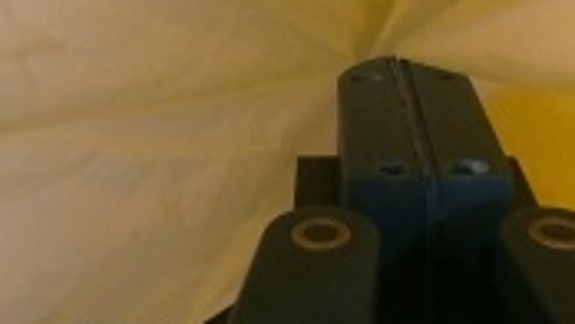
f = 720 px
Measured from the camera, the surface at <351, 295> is 6.6 cm away.
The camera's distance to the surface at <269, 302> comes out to 6.5 cm.
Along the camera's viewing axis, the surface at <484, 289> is 8.3 cm out.
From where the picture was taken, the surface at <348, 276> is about 6.8 cm away.
